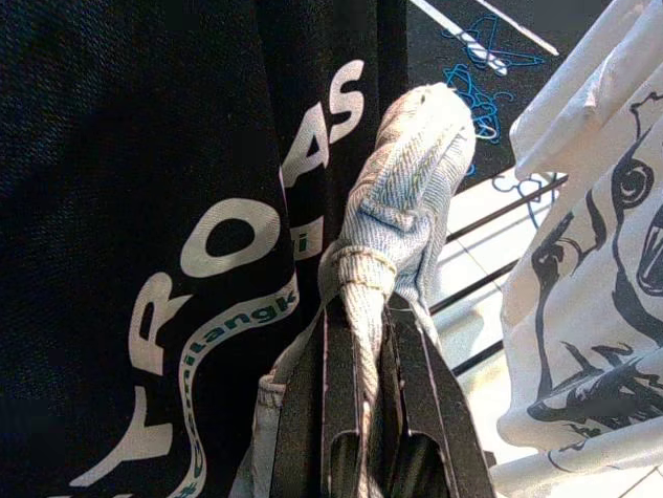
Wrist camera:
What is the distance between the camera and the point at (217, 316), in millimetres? 163 mm.
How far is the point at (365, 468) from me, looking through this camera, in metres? 0.074 m.
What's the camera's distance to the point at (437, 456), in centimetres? 6.4 cm.
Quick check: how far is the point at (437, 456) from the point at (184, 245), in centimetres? 11.2 cm.
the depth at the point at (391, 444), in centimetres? 7.4 cm.
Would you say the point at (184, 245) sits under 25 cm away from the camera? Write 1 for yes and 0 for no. 1
